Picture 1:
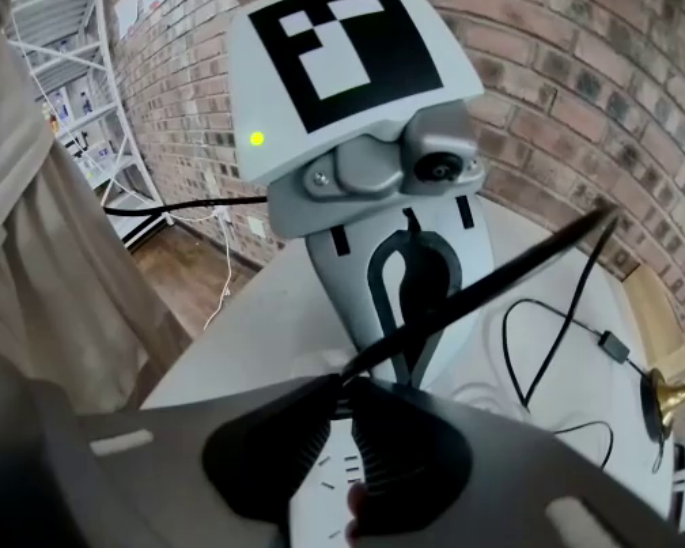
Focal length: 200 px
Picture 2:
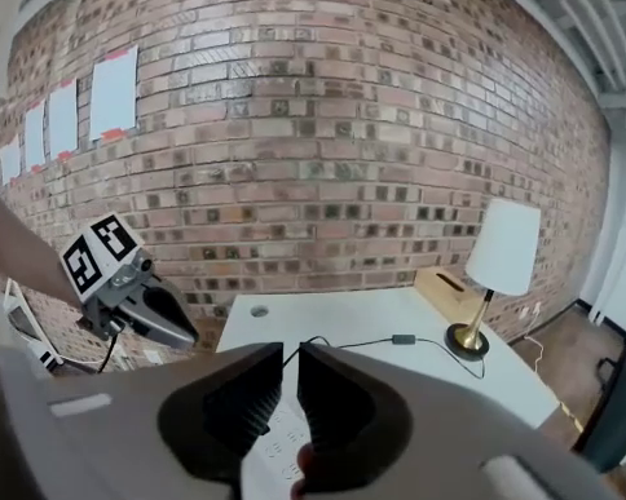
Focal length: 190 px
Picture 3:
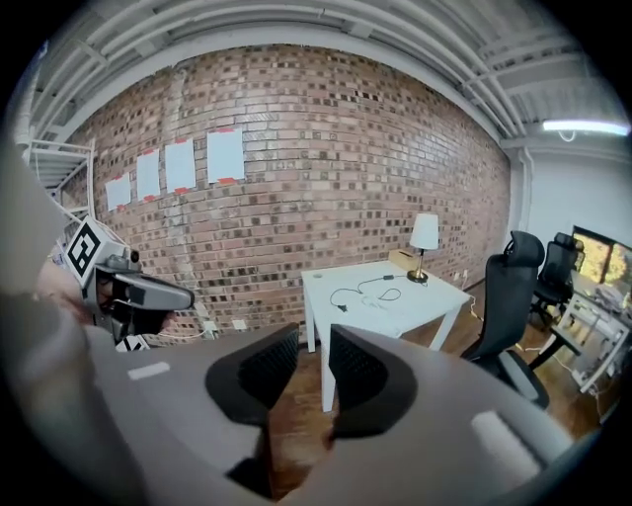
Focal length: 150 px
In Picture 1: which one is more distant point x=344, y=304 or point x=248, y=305 Point x=248, y=305.
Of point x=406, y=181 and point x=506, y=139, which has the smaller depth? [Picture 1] Point x=406, y=181.
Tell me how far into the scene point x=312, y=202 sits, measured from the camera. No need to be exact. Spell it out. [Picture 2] Fifty-six centimetres.
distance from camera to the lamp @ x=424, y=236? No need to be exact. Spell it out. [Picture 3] Sixty-six centimetres.
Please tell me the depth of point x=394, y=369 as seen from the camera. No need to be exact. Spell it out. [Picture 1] Eleven centimetres.
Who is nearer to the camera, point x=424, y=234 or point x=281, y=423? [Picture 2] Point x=281, y=423.
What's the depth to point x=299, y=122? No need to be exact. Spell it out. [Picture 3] Sixty-nine centimetres.
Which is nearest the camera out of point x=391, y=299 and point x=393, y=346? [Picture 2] Point x=393, y=346.
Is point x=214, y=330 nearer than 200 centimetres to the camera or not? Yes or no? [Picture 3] Yes.
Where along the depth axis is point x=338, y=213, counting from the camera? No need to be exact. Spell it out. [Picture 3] Ninety centimetres.
